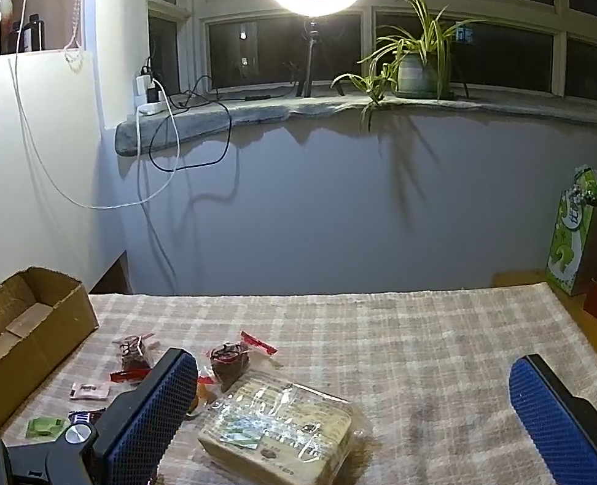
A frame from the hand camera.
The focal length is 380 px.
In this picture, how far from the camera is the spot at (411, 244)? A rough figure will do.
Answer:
0.88 meters.
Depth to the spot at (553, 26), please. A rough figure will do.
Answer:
1.19 meters.
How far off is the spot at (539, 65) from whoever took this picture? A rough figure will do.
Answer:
1.31 meters.
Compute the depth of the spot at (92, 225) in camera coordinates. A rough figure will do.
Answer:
0.80 meters.
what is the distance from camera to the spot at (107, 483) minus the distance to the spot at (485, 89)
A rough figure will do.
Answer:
-1.30 meters.
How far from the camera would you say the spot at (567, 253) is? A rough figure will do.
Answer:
0.77 meters.
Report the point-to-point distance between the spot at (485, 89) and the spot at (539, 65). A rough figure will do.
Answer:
0.32 meters.
